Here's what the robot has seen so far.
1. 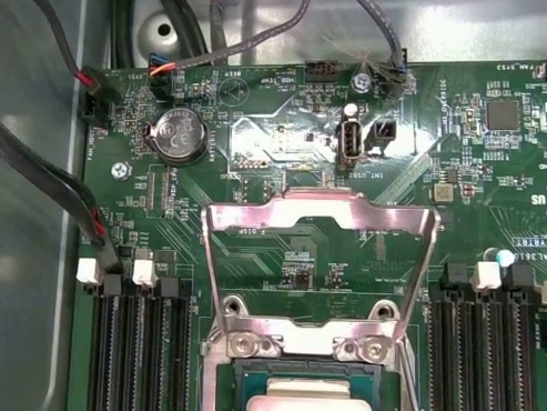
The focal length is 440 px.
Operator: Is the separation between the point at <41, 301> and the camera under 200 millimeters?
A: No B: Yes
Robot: B
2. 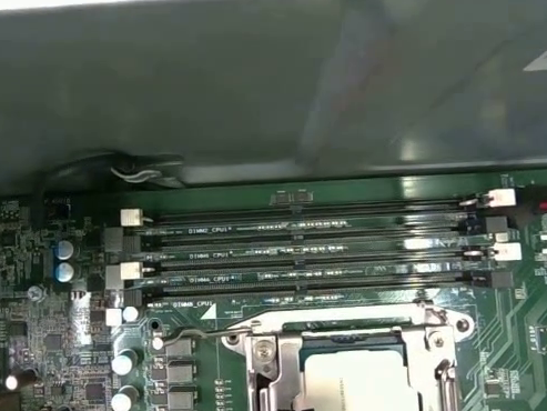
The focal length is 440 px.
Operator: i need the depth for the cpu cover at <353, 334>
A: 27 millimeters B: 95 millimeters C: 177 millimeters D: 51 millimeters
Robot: C
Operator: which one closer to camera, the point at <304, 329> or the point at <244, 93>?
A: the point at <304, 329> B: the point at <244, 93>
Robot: B
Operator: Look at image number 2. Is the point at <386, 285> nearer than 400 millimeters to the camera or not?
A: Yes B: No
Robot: A
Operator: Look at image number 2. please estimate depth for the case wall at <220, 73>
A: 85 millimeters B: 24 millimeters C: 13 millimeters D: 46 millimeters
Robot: A
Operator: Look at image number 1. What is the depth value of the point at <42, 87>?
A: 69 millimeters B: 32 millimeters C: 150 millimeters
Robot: C
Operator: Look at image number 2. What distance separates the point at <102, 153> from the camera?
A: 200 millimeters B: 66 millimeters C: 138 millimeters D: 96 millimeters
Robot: C
